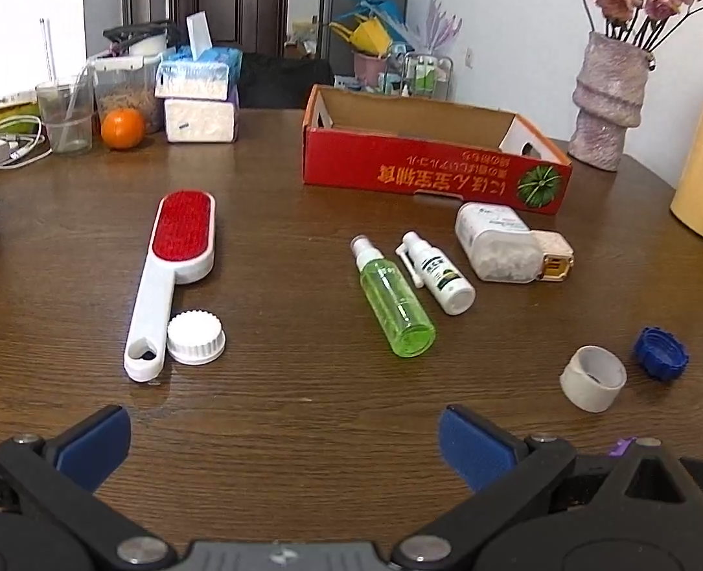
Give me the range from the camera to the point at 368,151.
0.529 m.
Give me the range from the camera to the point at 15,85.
2.295 m.
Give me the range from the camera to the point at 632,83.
0.684 m.
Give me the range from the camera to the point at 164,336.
0.304 m.
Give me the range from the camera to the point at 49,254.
0.389 m.
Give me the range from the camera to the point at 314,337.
0.349 m.
